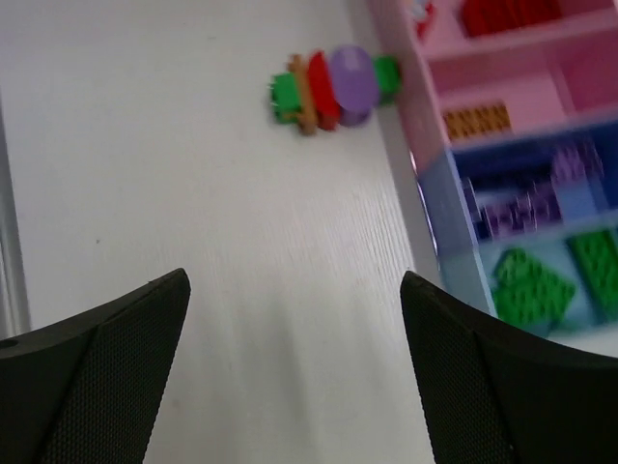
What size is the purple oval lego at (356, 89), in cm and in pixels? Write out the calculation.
Actual span ~ 6.7 cm
Edges: (347, 45), (363, 121)
Apparent span = sqrt((363 - 347)**2 + (121 - 45)**2) = 78 px
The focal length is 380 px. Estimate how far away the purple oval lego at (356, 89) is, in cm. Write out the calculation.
Distance from the camera = focal length * actual span / apparent span = 380 * 6.7 / 78 = 32.6 cm
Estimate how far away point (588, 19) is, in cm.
29.3
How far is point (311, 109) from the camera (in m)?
0.32
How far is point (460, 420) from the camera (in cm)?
9.3
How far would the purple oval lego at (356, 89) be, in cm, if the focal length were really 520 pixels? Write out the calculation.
Distance from the camera = focal length * actual span / apparent span = 520 * 6.7 / 78 = 44.7 cm
